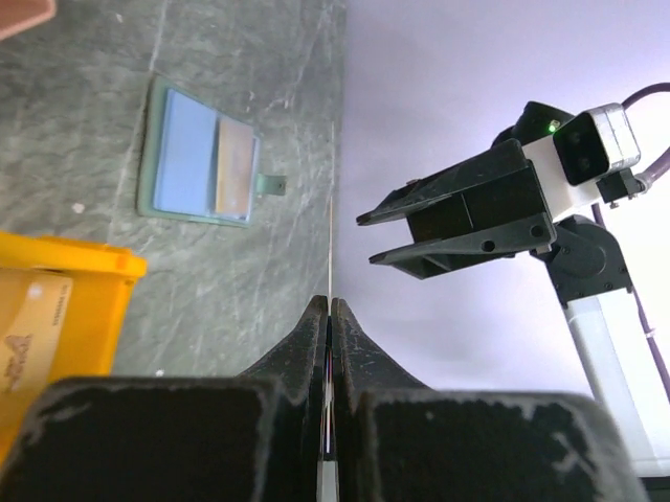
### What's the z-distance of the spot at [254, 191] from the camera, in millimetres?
roughly 444 mm

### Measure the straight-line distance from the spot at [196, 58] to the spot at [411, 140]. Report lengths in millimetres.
roughly 422 mm

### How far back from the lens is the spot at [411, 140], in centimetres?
roughly 68.6 cm

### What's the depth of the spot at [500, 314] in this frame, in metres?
roughly 0.689 m

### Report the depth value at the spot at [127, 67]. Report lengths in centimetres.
roughly 28.3 cm

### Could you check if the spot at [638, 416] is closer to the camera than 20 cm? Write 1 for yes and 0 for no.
0

